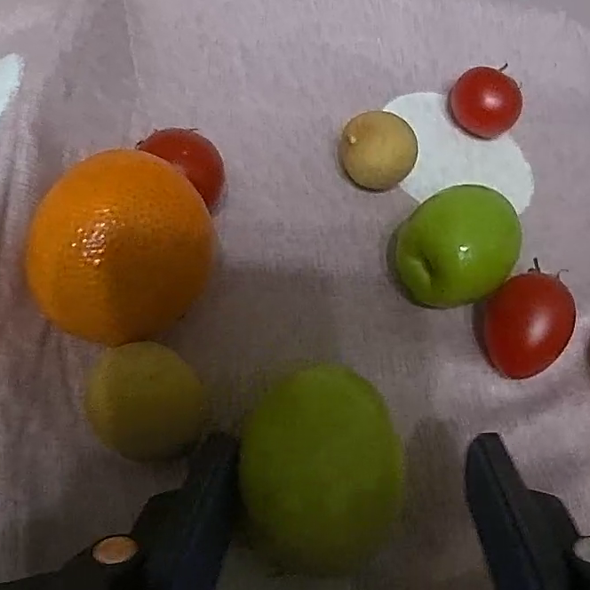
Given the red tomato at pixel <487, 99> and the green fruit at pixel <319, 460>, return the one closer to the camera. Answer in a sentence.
Between the green fruit at pixel <319, 460> and the red tomato at pixel <487, 99>, the nearer to the camera turns out to be the green fruit.

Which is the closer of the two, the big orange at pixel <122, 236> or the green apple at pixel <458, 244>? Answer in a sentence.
In the comparison between the big orange at pixel <122, 236> and the green apple at pixel <458, 244>, the closer to the camera is the big orange.

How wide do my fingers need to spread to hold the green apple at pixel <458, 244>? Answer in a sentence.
Width-wise, the green apple at pixel <458, 244> comes in at 4.1 cm.

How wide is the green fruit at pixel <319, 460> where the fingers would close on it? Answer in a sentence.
Edge to edge, the green fruit at pixel <319, 460> spans 3.2 cm.

